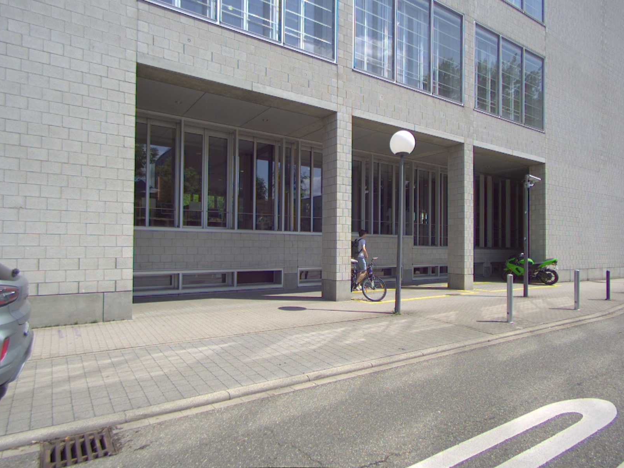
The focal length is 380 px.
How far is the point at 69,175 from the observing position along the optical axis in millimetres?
6518

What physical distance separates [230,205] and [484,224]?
1294 cm

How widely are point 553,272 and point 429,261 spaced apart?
457cm

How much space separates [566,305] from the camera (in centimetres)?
968

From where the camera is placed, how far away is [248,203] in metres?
14.6

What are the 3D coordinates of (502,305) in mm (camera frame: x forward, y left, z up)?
(9666, -4657, -1686)

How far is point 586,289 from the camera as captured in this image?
13135 mm

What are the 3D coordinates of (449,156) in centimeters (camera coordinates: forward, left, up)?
(1348, -470, 256)

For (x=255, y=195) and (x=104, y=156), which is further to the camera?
(x=255, y=195)

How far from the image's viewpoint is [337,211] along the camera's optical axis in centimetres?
998

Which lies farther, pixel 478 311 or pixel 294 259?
pixel 294 259

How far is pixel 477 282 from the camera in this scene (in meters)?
14.4

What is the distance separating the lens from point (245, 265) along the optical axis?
11.3 meters

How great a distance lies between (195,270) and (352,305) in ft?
14.6

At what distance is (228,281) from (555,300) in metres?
8.98

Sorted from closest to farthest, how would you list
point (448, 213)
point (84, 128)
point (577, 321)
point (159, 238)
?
point (84, 128), point (577, 321), point (159, 238), point (448, 213)

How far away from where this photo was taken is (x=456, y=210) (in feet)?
43.4

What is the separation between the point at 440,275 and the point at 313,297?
27.4 ft

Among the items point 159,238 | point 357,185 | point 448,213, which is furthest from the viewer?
point 357,185

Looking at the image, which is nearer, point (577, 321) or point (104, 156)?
point (104, 156)

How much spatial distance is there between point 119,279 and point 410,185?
38.4 feet

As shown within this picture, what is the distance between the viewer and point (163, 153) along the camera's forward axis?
15.5 m

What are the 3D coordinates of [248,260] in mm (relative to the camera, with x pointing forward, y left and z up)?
(11345, 1899, -752)
